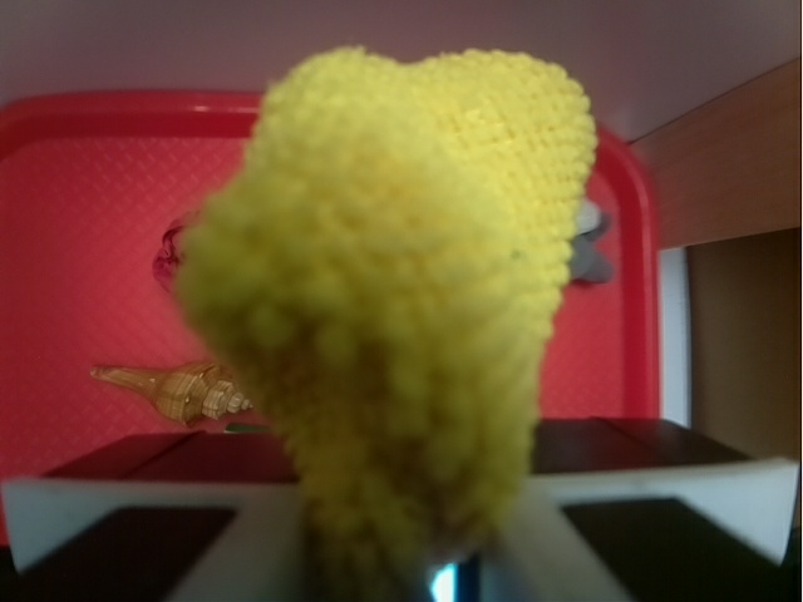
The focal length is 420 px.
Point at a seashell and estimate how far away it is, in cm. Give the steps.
Location: (196, 389)
Edge pixels: (170, 370), (172, 419)
Size in the image = √((172 - 170)² + (419 - 370)²) = 49 px
True size ≈ 2.3 cm
Distance = focal length · true size / size in the image = 420 · 2.3 / 49 = 19.7 cm
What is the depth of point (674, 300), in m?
0.278
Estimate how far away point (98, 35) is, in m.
0.160
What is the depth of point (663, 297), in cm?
27.6
